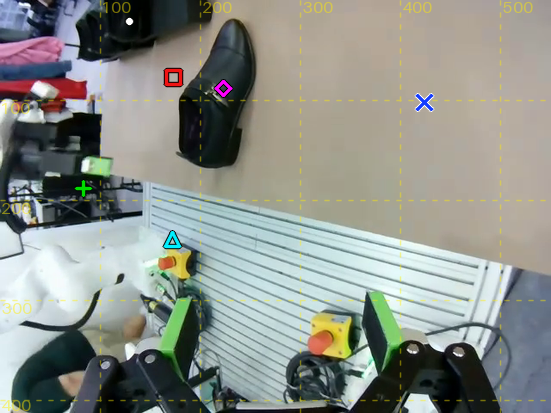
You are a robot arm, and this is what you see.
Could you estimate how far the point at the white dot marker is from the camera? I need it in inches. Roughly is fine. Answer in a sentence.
From the lens, the point at the white dot marker is about 21 in away.

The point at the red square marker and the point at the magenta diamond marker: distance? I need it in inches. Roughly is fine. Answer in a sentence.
The distance from the point at the red square marker to the point at the magenta diamond marker is 10 in.

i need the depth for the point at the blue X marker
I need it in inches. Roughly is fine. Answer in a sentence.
The depth of the point at the blue X marker is 14 in.

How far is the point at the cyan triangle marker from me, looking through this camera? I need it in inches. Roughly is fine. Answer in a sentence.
The point at the cyan triangle marker lies at roughly 37 in from the camera.

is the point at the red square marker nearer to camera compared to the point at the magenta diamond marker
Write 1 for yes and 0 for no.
0

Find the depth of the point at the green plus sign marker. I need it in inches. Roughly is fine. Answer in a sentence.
The point at the green plus sign marker sits 110 in from the camera.

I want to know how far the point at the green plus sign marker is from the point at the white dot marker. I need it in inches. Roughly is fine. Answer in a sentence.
A string stretched from the point at the green plus sign marker to the point at the white dot marker would measure 111 in.

